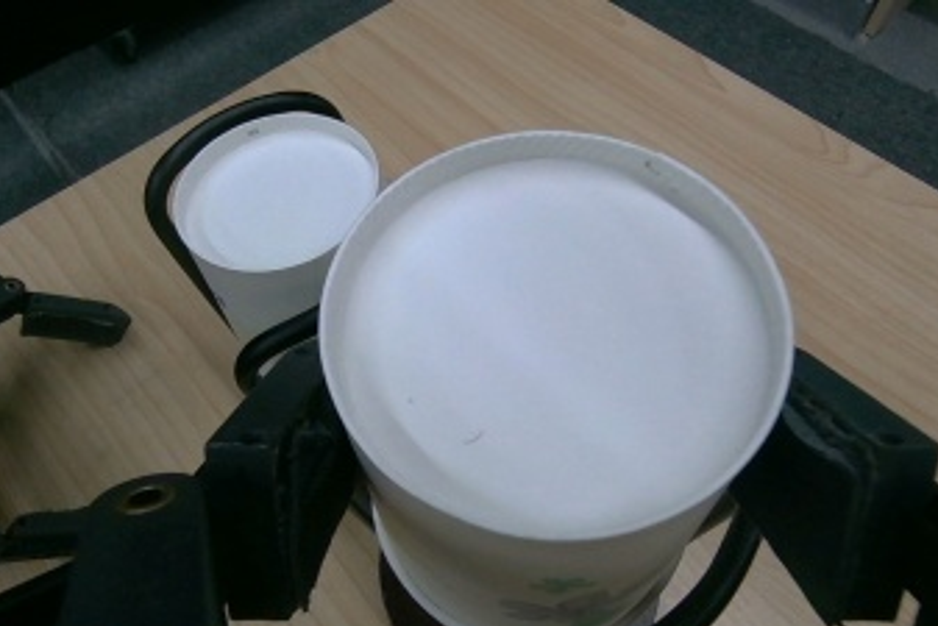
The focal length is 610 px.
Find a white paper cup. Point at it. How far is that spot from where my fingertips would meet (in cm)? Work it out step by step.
Where the fingertips would meet: pixel (536, 368), depth ~ 11.2 cm
White paper cup: pixel (279, 185), depth ~ 15.6 cm
Ahead = object depth - fingertip depth = 15.6 - 11.2 = 4.4 cm
Right of the fingertips ~ -6.3 cm
Down from the fingertips ~ -4.5 cm
Straight-line distance = sqrt(ahead**2 + right**2 + down**2) = sqrt(4.4**2 + (-6.3)**2 + (-4.5)**2) = 8.9 cm
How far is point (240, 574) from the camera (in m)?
0.068
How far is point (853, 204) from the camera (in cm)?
31.9
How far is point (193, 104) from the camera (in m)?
1.256
